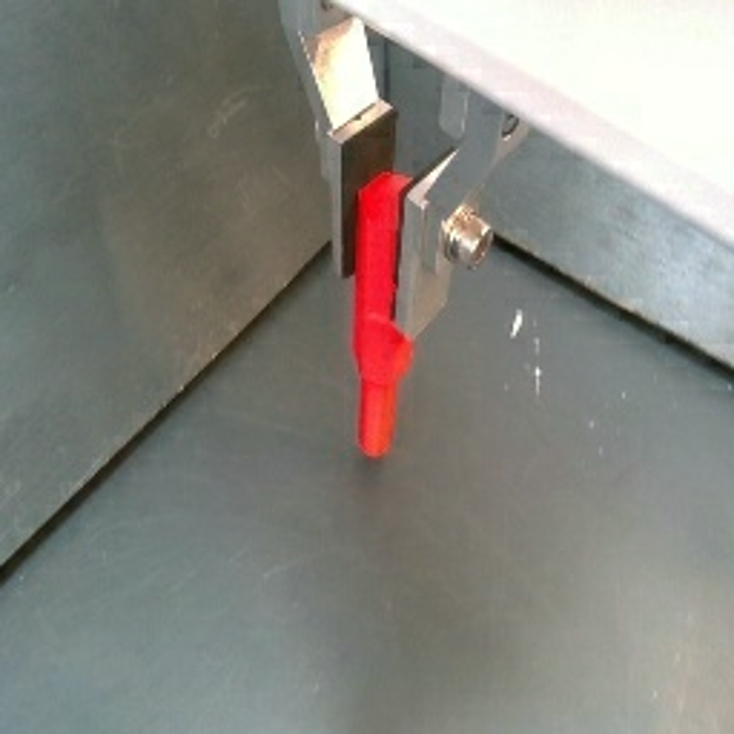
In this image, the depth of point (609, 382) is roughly 9.3 inches.
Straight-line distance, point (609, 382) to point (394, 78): 8.3 inches.
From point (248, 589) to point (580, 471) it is 6.2 inches.
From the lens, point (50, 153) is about 7.8 inches away.
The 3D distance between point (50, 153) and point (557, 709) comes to 10.6 inches.
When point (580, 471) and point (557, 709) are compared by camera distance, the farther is point (580, 471).
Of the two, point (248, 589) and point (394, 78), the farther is point (394, 78).
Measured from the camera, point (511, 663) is 6.7 inches away.
